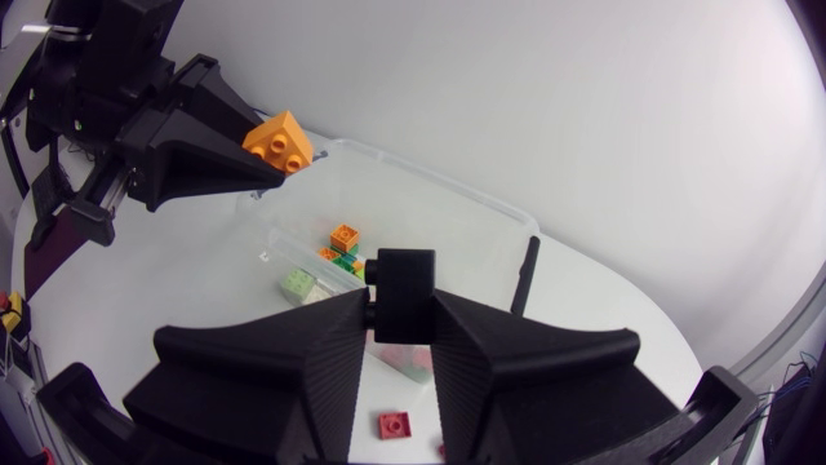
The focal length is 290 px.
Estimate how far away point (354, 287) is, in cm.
21.5
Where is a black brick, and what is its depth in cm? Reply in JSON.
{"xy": [403, 291], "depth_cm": 9.9}
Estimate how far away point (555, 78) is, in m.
0.422
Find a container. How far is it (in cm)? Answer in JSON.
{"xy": [444, 206], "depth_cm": 35.6}
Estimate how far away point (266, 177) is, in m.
0.151
